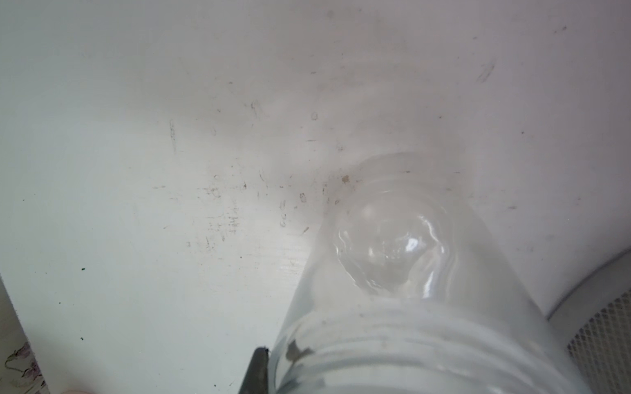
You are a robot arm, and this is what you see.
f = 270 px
Verify: the point at x=153, y=372 has smaller depth from the camera than the point at x=542, y=167. Write 1 for yes and 0 for no.

0

Give me the depth of the point at x=106, y=81. Answer in meters.

roughly 0.157 metres

How far from the camera would you say the point at x=608, y=23 is? Answer in meters.

roughly 0.138 metres

Say the depth of the point at x=96, y=48. Answer in meters.

roughly 0.152 metres

What's the depth of the point at x=145, y=157 in this frame? Answer in meters.

roughly 0.170 metres

What's the length of the vector from the point at x=153, y=372 to the point at x=542, y=167? Answer in meters.

roughly 0.313 metres

Tell me the distance from the viewpoint to the point at x=71, y=152. Answer in meters.

roughly 0.172 metres

how far away is the point at x=106, y=81 from the point at x=608, y=23
Answer in meters.

roughly 0.255 metres

